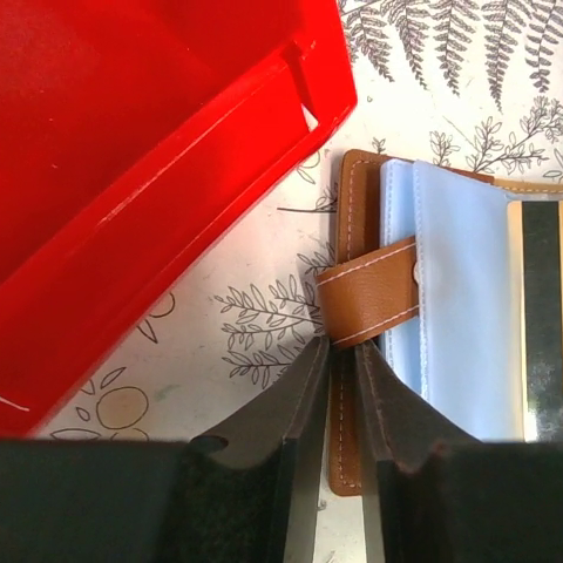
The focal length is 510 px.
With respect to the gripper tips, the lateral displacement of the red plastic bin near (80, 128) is 7.2 centimeters left.
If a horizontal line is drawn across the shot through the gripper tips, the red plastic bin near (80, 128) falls above it.
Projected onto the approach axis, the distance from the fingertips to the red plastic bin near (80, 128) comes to 3.9 centimeters.
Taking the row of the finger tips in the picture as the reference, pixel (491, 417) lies below it.
